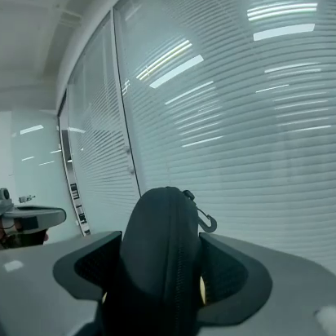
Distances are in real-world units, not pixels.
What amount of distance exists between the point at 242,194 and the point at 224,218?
0.299 ft

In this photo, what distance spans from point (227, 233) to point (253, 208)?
0.116 meters

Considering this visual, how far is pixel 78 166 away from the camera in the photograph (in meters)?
1.018

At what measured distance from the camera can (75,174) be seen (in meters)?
1.132

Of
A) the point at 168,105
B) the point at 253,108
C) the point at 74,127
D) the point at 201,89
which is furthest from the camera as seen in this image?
the point at 74,127

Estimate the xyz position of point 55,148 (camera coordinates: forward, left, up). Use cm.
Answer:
(152.9, 179.0, 34.3)

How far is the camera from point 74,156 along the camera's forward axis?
3.470 feet

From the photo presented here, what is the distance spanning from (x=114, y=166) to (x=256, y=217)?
649 mm

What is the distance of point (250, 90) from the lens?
0.799 feet

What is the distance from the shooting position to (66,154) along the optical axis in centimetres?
165.1

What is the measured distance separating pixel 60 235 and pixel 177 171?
2.362 meters

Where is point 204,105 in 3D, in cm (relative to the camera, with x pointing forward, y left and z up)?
(31.8, -10.2, 17.3)

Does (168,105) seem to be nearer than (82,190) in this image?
Yes

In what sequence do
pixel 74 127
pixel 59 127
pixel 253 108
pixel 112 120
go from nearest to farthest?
pixel 253 108 < pixel 112 120 < pixel 74 127 < pixel 59 127

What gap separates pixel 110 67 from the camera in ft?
1.735

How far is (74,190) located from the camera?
1.742m

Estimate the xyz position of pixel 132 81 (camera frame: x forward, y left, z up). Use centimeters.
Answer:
(45.2, 14.5, 37.1)

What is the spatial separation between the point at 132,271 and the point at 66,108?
1720 millimetres

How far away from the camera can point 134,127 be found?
1.611ft

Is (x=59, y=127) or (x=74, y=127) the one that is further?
(x=59, y=127)

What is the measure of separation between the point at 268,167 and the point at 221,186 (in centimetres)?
13.1

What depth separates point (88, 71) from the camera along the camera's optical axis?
69.0cm

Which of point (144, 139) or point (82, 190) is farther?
point (82, 190)
